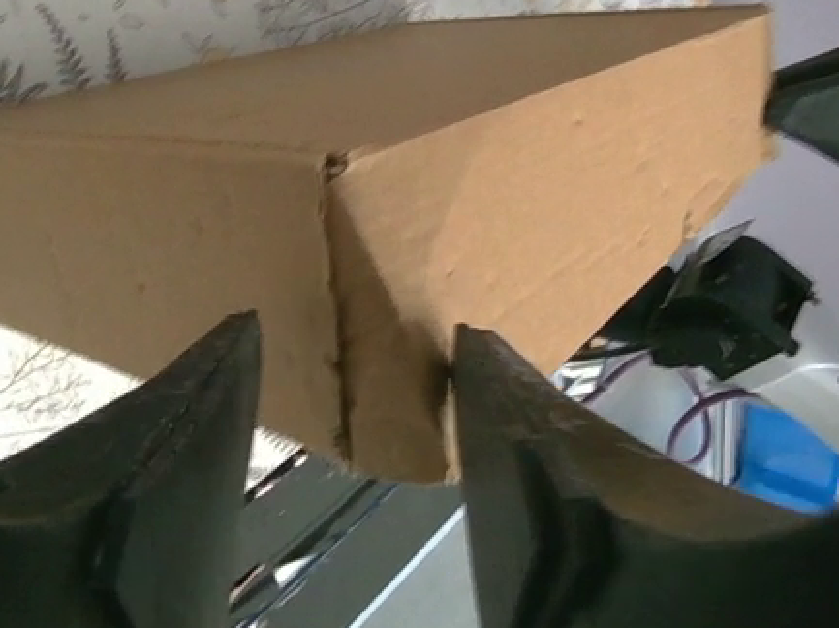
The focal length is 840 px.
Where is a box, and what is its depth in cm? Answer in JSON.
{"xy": [421, 177], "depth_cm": 14.8}
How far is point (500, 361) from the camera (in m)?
0.119
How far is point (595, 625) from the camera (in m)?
0.062
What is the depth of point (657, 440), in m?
0.806
